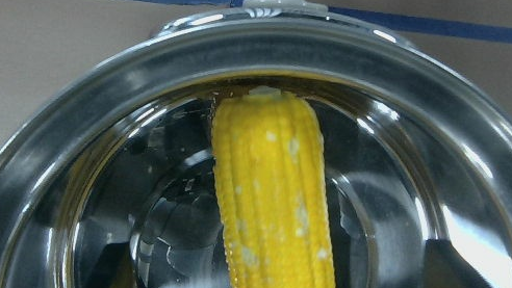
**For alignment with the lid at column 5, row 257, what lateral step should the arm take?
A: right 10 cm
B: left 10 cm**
B

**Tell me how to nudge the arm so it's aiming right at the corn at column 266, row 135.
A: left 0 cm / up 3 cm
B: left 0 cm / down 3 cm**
A

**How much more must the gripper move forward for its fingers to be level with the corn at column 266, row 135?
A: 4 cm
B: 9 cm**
A

